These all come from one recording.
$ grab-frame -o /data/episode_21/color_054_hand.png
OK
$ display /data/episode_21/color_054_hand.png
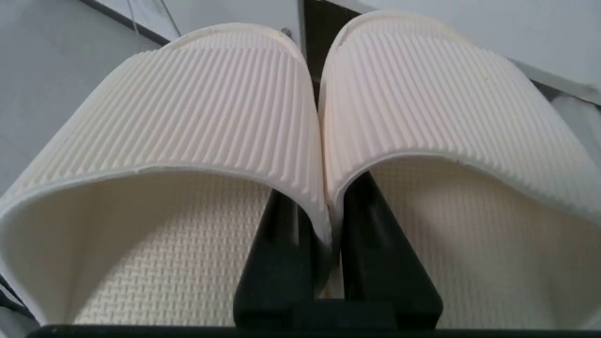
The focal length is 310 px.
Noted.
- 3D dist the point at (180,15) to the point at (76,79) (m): 0.69
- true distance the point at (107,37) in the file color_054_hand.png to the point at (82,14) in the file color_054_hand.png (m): 0.25
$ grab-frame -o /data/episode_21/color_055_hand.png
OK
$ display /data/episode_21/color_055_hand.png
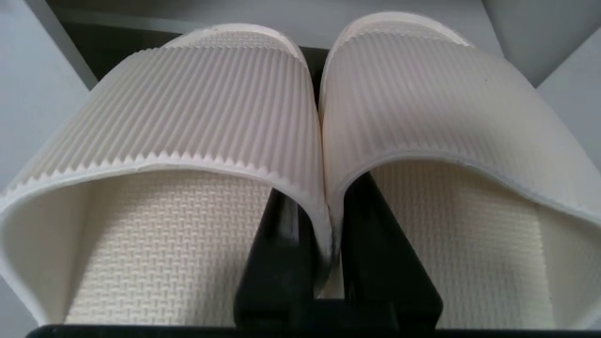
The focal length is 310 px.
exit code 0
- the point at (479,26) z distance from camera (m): 0.26
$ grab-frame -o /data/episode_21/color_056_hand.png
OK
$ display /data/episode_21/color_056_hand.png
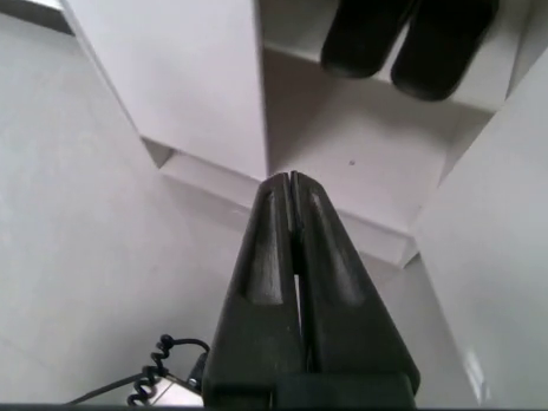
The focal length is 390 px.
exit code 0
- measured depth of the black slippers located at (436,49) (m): 0.51
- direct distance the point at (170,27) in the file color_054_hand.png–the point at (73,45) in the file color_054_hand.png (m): 0.64
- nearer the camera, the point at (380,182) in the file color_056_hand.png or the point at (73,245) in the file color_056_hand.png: point at (380,182) in the file color_056_hand.png
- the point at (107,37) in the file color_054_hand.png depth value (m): 1.56
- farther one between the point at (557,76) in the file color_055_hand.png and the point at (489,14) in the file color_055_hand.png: point at (489,14) in the file color_055_hand.png
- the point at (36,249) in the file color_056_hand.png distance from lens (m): 0.86
